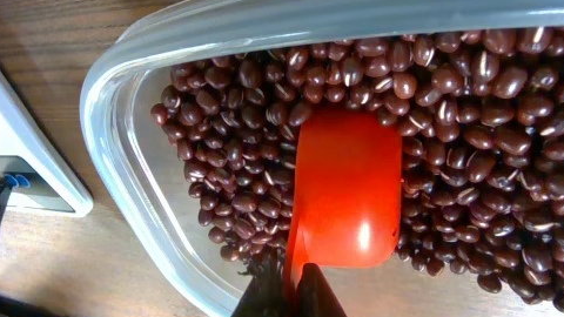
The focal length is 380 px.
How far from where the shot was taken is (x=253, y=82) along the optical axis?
0.102 metres

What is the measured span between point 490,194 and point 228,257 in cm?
9.4

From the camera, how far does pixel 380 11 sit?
60 mm

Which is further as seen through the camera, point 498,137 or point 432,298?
point 432,298

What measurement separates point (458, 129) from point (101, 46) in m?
0.173

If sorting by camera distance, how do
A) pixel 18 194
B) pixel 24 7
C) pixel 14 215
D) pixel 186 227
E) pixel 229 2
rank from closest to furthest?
pixel 229 2 → pixel 186 227 → pixel 24 7 → pixel 18 194 → pixel 14 215

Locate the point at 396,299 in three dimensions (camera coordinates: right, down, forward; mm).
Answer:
(67, 82, 222)

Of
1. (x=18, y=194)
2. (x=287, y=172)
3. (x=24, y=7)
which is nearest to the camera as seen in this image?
(x=287, y=172)

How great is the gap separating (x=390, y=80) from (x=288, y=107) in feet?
0.095

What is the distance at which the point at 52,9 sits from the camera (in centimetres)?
19.0

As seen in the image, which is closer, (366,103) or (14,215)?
(366,103)

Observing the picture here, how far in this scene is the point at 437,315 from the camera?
0.216 m

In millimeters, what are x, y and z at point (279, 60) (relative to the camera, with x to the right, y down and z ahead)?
(-1, -25, 98)

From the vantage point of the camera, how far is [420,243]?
125mm

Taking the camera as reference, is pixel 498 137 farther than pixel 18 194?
No

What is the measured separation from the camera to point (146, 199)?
4.95 inches

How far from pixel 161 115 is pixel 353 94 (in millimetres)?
58

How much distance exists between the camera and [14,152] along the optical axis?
24.4cm

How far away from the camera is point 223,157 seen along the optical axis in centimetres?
12.2

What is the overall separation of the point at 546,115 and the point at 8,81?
0.280 metres

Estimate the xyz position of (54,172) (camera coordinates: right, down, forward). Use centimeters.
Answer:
(-14.9, 0.9, 25.5)

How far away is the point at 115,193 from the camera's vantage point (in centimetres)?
12.0
